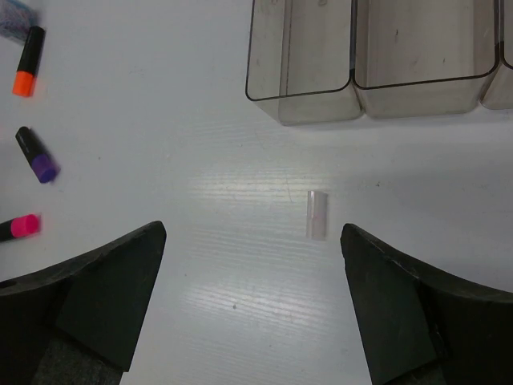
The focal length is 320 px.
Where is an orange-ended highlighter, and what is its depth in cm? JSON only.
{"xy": [29, 62], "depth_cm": 45.0}
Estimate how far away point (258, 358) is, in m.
0.267
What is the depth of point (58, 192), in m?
0.406
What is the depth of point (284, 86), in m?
0.288
